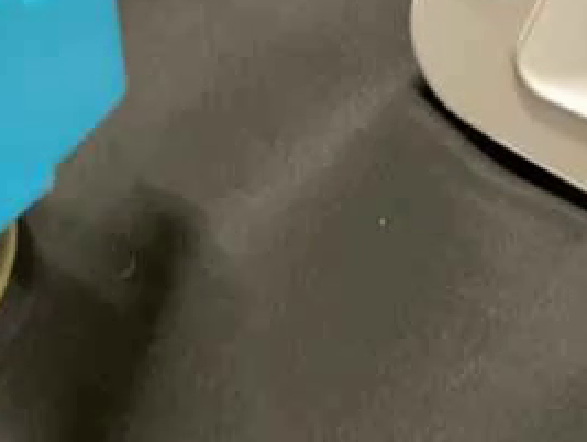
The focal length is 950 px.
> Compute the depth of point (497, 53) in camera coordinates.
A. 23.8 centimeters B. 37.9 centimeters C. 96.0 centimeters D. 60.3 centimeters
A
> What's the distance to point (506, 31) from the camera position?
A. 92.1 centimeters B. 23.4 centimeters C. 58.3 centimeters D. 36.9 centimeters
B
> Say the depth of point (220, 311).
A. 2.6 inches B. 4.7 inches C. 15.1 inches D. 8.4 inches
D
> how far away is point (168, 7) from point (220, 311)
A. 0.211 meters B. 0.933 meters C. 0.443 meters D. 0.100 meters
D
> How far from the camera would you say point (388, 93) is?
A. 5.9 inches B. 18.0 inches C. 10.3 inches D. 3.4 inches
C
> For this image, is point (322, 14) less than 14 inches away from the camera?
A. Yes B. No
A
